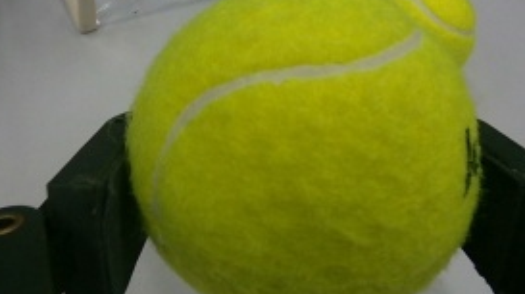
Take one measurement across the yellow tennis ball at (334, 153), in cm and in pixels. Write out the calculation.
Real size ≈ 5.9 cm
Opposite edges: (127, 153), (479, 153)
Apparent size = 479 − 127 = 352 px
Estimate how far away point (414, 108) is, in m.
0.06
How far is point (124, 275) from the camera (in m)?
0.08
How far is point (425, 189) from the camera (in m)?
0.06
